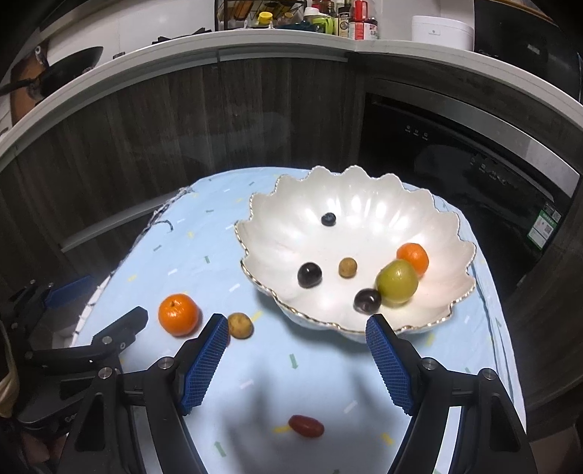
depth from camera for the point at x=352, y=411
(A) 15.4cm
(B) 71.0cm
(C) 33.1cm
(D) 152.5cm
A
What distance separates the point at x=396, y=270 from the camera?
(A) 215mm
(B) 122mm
A
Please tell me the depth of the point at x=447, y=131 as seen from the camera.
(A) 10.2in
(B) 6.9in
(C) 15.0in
C
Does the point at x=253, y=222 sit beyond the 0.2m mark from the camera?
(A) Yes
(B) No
A
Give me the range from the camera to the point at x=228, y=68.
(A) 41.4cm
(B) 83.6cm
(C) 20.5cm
A
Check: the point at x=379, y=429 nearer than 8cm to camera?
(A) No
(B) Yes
A
